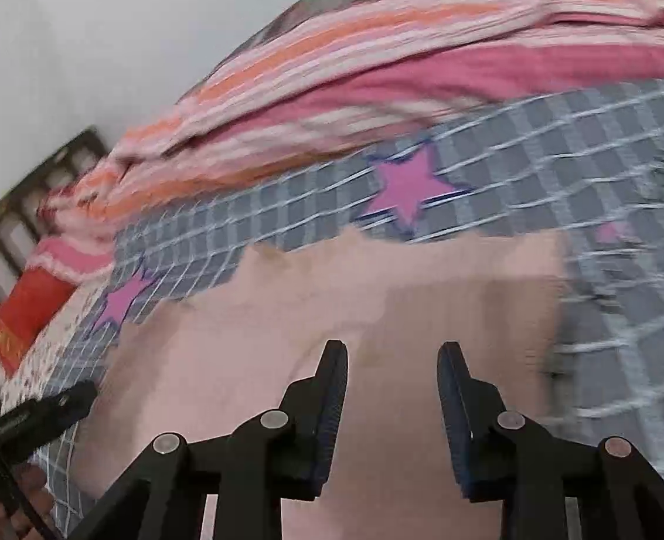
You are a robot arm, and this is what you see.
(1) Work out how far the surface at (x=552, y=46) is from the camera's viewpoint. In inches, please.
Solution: 10.6
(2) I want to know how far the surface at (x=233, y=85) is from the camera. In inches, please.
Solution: 18.3
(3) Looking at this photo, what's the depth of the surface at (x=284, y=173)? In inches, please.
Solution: 18.6
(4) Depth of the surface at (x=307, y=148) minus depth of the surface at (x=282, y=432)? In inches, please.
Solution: 14.7
